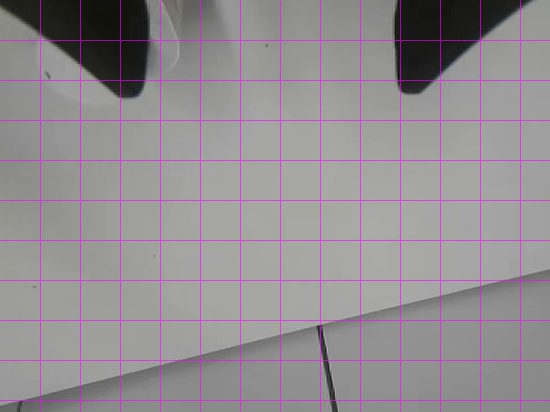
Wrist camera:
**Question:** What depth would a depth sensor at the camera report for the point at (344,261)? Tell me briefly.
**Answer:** Maybe 51.4 cm.

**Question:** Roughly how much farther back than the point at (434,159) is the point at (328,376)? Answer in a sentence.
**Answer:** It's 14.6 cm deeper.

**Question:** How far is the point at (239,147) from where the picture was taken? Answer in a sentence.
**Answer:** Its depth is about 39.3 cm.

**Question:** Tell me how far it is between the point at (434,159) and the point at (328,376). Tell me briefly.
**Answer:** About 27.9 cm, straight-line.

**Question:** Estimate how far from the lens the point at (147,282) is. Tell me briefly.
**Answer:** About 50.2 cm from the camera.

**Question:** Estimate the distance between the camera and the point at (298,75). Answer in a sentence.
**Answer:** I'd say 35.4 cm.

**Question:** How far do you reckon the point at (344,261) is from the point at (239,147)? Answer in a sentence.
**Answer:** My estimate is 18.4 cm.

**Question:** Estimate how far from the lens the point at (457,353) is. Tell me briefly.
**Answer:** Roughly 54.4 cm.

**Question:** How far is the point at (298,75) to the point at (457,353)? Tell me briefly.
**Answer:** roughly 35.7 cm

